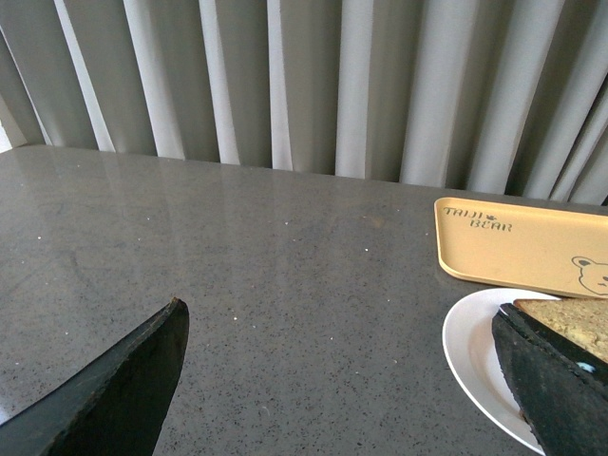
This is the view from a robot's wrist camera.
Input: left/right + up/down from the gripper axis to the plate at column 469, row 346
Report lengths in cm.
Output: right 15.6 cm, then down 21.5 cm
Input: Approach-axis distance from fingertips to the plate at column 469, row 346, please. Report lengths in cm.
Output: 19.0 cm
